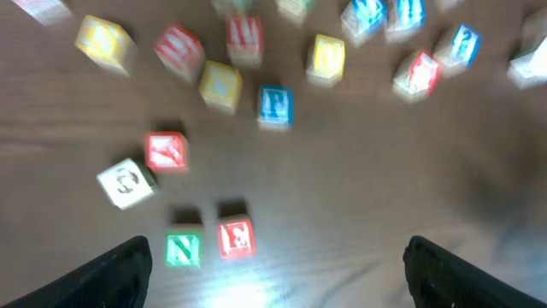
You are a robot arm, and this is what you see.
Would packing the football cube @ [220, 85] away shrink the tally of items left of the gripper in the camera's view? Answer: Yes.
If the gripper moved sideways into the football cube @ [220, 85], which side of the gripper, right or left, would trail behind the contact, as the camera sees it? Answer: Right.
